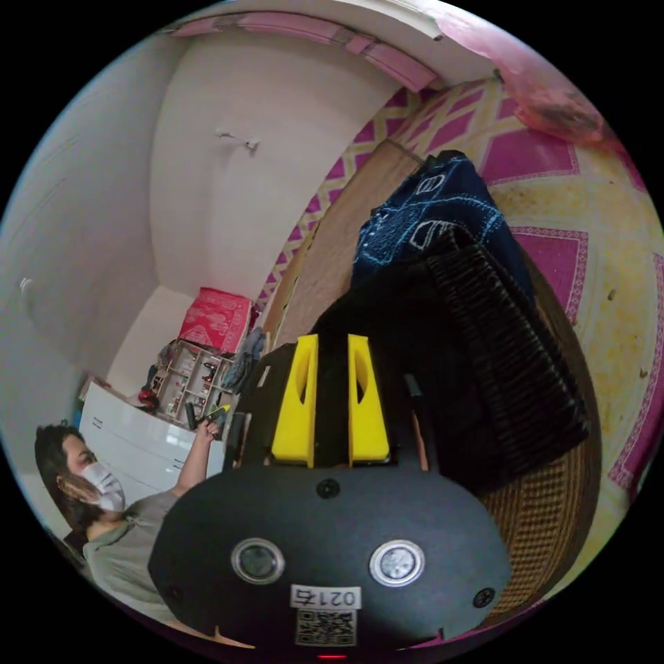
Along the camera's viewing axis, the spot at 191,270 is 271.9 centimetres out.
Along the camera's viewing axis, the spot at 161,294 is 303.9 centimetres out.
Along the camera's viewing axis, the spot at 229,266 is 264.8 centimetres out.
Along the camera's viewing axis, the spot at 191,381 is 283.9 centimetres out.
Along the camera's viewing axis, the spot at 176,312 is 310.0 centimetres out.
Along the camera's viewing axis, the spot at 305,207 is 181.9 centimetres out.
